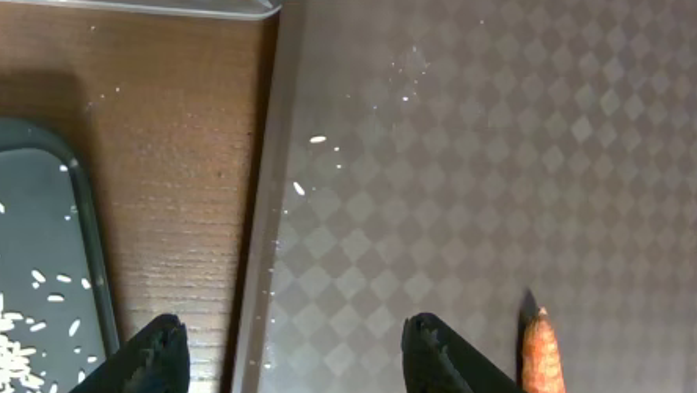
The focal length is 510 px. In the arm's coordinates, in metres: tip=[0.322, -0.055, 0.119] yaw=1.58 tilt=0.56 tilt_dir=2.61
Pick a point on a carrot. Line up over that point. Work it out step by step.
Carrot: pixel (543, 384)
Spot straight below the gripper: (195, 243)
Gap right in the picture ≈ 0.165 m
Gap up in the picture ≈ -0.072 m
Picture right, in the arm's axes = (cos(yaw), sin(yaw)) = (cos(1.58), sin(1.58)) = (-0.009, 1.000)
Picture up, in the arm's axes = (-sin(yaw), cos(yaw)) = (-1.000, -0.009)
Move = gap right * picture right + gap up * picture up = 0.165 * (-0.009, 1.000) + (-0.072) * (-1.000, -0.009) = (0.071, 0.166) m
Goal = tip + move = (0.322, -0.055) + (0.071, 0.166) = (0.393, 0.111) m
Length of the move = sqrt(0.071^2 + 0.166^2) = 0.181 m
Lined up to begin with (within 0.02 m)? 0.181 >= 0.02, so no
